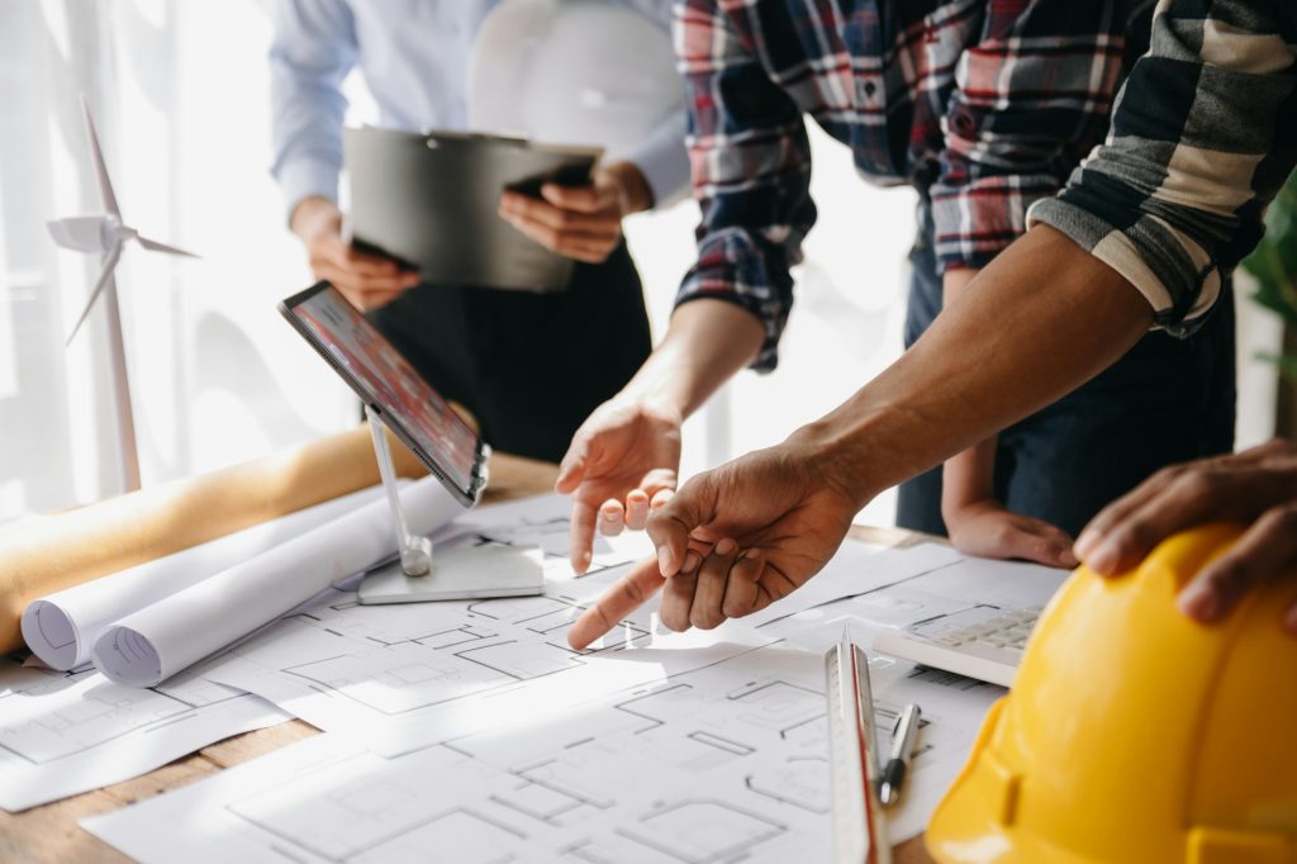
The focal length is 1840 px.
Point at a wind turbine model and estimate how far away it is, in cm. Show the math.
Position in the image: (112, 252)
Edges: (85, 96), (131, 489)
Span in pixels = √((131 − 85)² + (489 − 96)²) = 396 px
Real span ≈ 39.7 cm
Distance = focal length × real span / span in pixels = 1840 × 39.7 / 396 = 184.5 cm
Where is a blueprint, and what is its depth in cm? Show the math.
Position in the image: (570, 781)
Edges: (96, 832), (978, 722)
Span in pixels = √((978 − 96)² + (832 − 722)²) = 889 px
Real span ≈ 63.3 cm
Distance = focal length × real span / span in pixels = 1840 × 63.3 / 889 = 131.0 cm
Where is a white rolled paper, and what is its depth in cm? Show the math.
Position in the image: (260, 589)
Edges: (101, 669), (449, 495)
Span in pixels = √((449 − 101)² + (669 − 495)²) = 389 px
Real span ≈ 33.2 cm
Distance = focal length × real span / span in pixels = 1840 × 33.2 / 389 = 157.0 cm
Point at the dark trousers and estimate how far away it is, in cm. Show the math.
Position in the image: (1091, 418)
Edges: (902, 485), (1234, 397)
Span in pixels = √((1234 − 902)² + (485 − 397)²) = 343 px
Real span ≈ 36.7 cm
Distance = focal length × real span / span in pixels = 1840 × 36.7 / 343 = 196.9 cm
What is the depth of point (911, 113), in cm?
196.4
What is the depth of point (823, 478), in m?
1.590
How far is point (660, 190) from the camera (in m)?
2.528
